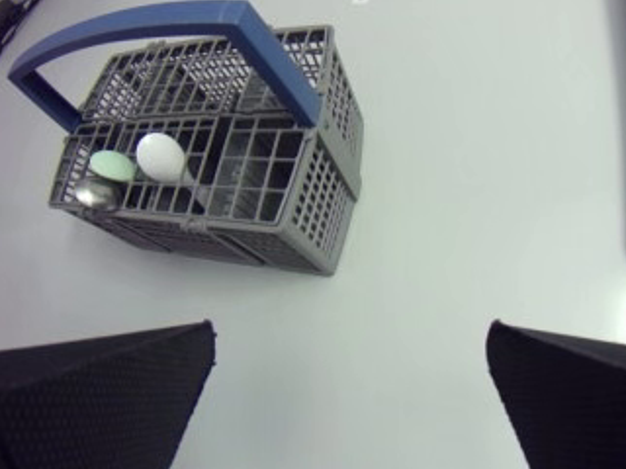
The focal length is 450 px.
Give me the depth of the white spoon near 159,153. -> 25.9 cm
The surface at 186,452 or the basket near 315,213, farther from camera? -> the surface at 186,452
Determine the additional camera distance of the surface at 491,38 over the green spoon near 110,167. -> 9.6 cm
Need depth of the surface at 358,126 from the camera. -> 36.3 cm
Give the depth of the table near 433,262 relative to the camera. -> 32.6 cm
